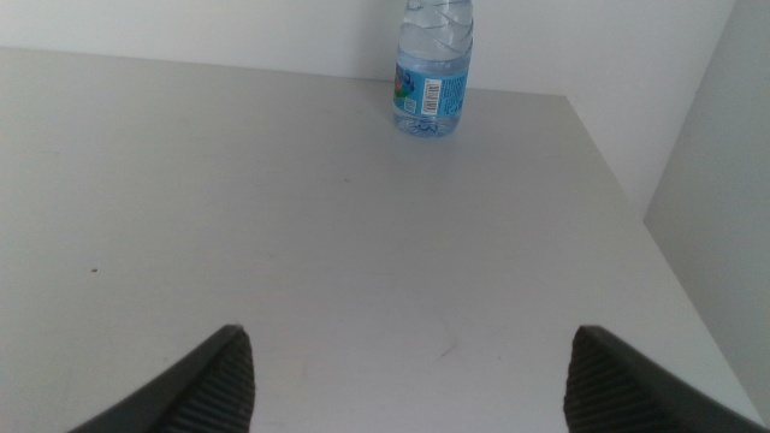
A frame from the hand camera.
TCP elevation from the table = 14.8 centimeters
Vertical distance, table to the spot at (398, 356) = 0.0 centimeters
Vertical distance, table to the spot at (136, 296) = 0.0 centimeters
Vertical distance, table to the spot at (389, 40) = 4.7 centimeters
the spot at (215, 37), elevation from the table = 3.2 centimeters
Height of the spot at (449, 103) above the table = 4.1 centimeters
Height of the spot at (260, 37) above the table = 3.7 centimeters
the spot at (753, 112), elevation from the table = 4.5 centimeters
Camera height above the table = 24.2 centimeters
